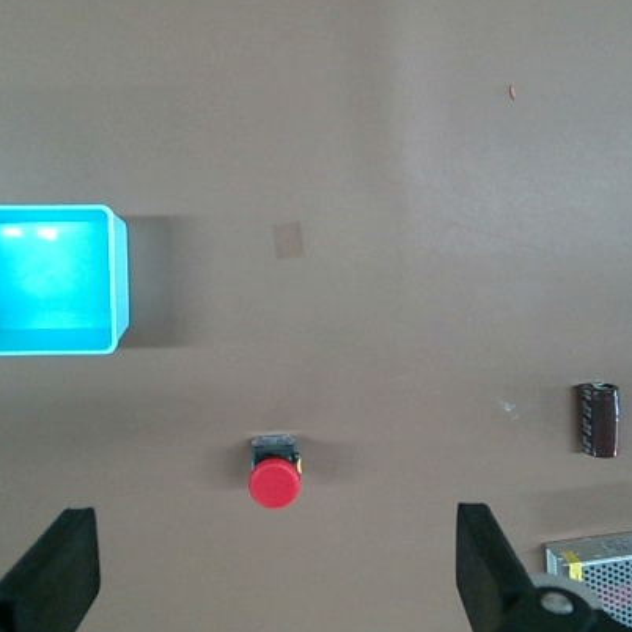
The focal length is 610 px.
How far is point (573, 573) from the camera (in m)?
0.530
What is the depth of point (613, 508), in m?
0.564
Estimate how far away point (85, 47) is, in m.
0.490
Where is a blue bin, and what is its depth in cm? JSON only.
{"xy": [8, 282], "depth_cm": 50.0}
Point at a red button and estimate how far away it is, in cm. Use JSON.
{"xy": [274, 483], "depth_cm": 45.7}
